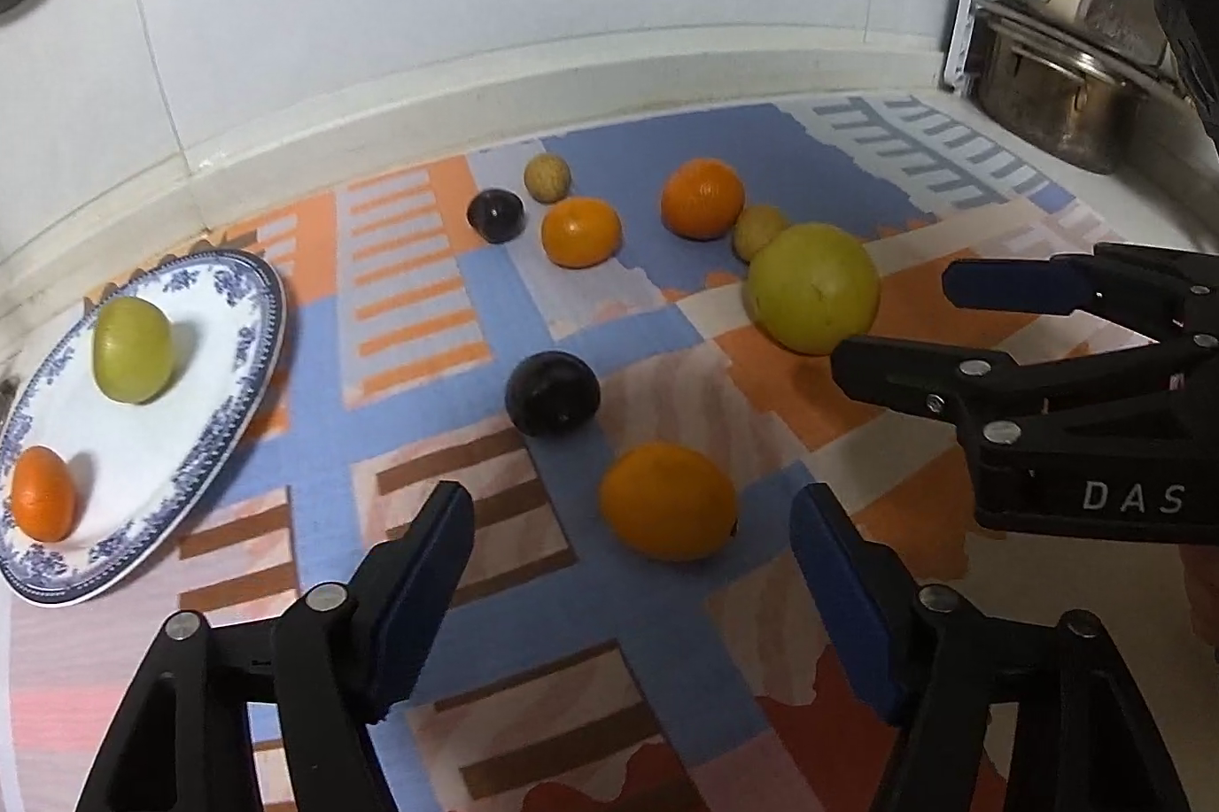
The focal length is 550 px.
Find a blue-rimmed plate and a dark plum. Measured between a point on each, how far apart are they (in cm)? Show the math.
Blue-rimmed plate: pixel (222, 403), depth: about 17.4 cm
Dark plum: pixel (551, 391), depth: about 16.6 cm
Offset across the image: about 14.1 cm
Depth offset = 17.4 - 16.6 = 0.8 cm
Distance = sqrt(offset across the image^2 + depth offset^2) = sqrt(14.1^2 + 0.8^2) = 14.1 cm
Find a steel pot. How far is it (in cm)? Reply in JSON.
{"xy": [1055, 101], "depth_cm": 36.5}
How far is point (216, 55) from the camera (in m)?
0.231
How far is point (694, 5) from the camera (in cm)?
36.2
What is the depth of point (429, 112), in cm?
32.2
